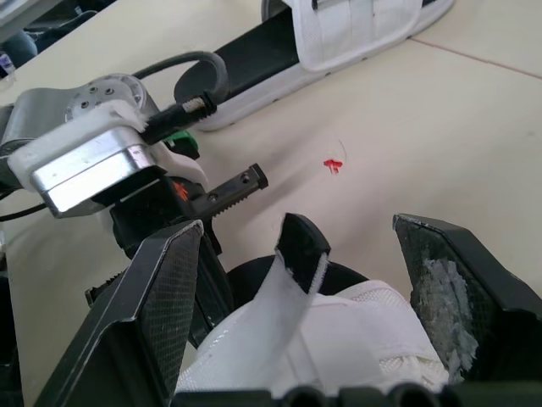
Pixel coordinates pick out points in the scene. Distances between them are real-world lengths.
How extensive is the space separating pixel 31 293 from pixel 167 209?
195mm

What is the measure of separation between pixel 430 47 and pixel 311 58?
0.106m

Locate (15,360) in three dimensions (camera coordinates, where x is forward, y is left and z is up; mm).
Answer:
(241, 190, -114)

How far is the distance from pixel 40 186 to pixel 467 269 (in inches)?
5.47

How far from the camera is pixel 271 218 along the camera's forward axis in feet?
0.786

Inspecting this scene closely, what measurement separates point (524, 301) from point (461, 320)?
1.3 cm

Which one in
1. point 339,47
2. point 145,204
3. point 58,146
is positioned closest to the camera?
point 58,146

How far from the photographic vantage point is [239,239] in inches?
9.41

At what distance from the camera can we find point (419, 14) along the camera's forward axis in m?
0.266

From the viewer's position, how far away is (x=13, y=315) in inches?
10.46

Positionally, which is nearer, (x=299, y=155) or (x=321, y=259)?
(x=321, y=259)

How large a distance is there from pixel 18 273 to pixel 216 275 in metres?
0.239

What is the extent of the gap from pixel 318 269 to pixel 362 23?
233mm

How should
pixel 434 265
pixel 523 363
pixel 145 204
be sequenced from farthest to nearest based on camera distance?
pixel 145 204 → pixel 434 265 → pixel 523 363

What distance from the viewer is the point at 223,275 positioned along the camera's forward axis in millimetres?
168

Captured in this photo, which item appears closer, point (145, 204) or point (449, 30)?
point (145, 204)

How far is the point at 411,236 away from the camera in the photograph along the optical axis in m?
0.093

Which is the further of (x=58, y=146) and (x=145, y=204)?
(x=145, y=204)

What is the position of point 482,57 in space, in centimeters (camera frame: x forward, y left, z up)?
(25.2, -16.2, 11.5)

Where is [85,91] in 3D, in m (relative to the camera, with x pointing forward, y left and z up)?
(0.196, 0.113, 0.068)

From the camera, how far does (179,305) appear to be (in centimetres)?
8.0

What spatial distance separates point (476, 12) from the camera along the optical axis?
10.98 inches

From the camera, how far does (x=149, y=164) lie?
129mm
